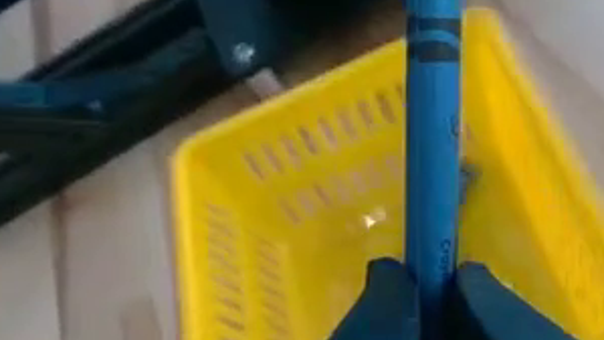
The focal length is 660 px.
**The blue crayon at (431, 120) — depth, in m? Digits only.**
0.095

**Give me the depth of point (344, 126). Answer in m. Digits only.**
0.220

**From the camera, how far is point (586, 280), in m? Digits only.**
0.167

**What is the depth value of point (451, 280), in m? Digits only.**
0.095

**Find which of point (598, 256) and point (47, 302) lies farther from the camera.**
point (47, 302)

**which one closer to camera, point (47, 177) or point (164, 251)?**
point (164, 251)

